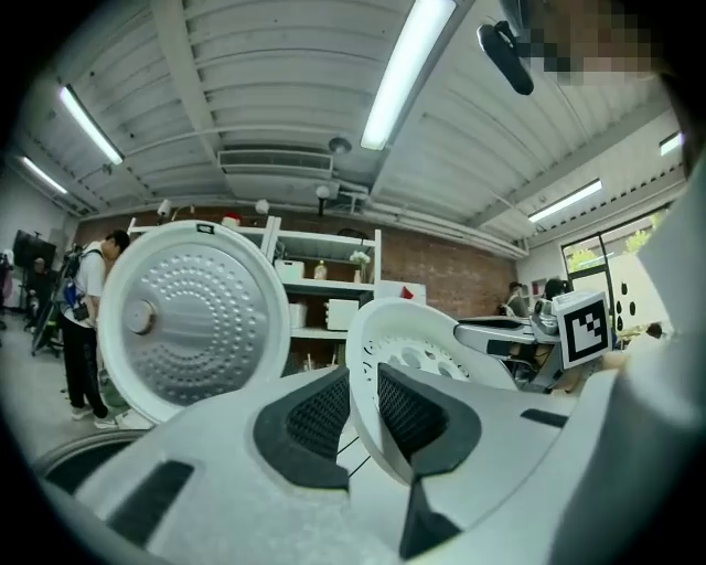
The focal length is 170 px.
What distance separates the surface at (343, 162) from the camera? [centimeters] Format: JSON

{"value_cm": 167.0}

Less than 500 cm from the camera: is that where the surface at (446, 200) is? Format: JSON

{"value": true}

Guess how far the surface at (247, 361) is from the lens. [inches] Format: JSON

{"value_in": 6.5}

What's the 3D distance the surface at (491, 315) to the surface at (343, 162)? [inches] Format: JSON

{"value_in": 133.3}

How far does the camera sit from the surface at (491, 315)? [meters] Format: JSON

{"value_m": 2.558}

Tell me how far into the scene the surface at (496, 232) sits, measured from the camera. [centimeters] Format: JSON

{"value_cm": 278.6}

